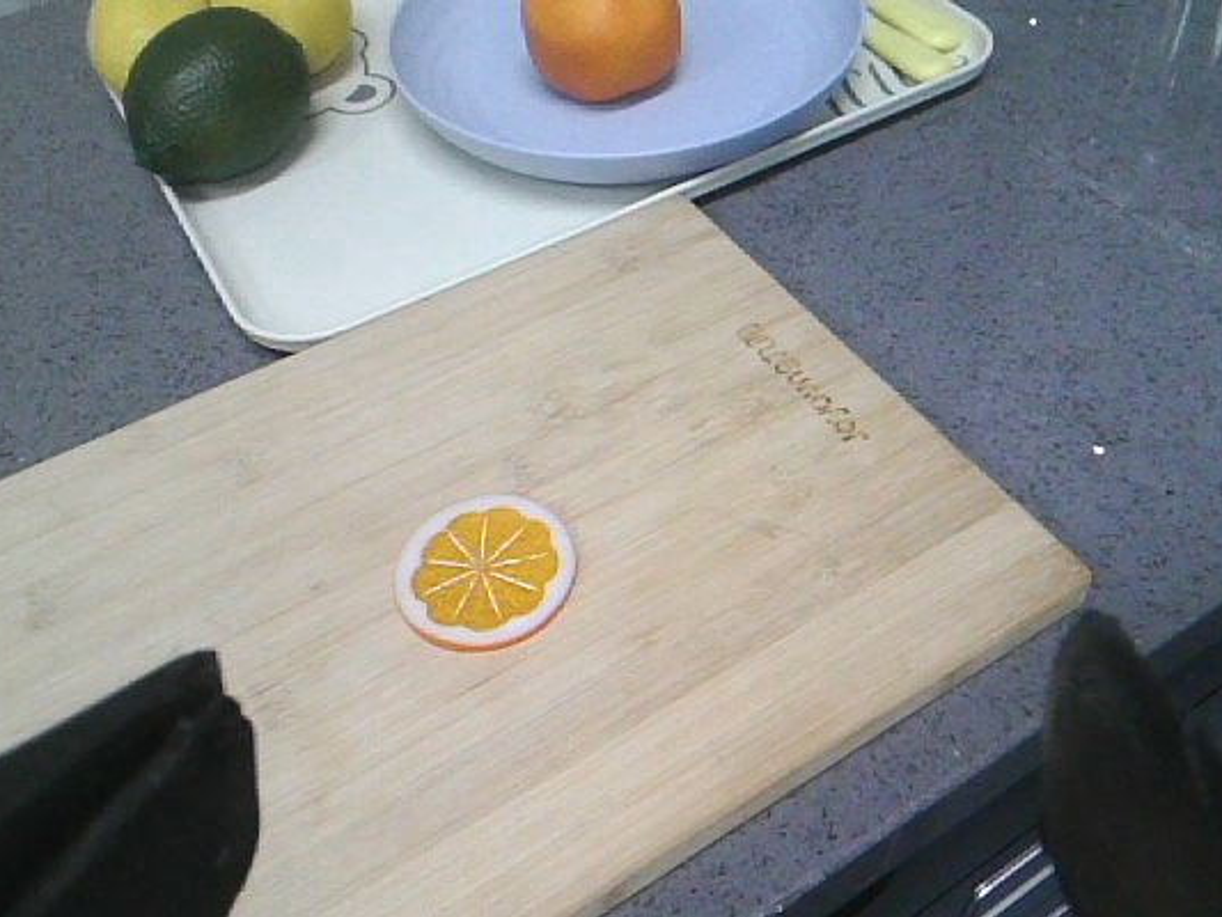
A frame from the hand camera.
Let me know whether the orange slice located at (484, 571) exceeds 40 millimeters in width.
yes

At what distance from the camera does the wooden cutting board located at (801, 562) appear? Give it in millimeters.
357 millimeters

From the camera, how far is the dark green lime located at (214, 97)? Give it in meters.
0.480 meters

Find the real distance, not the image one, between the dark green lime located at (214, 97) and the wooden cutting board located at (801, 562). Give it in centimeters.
32.7 centimeters

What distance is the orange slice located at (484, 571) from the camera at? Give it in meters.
0.356 meters

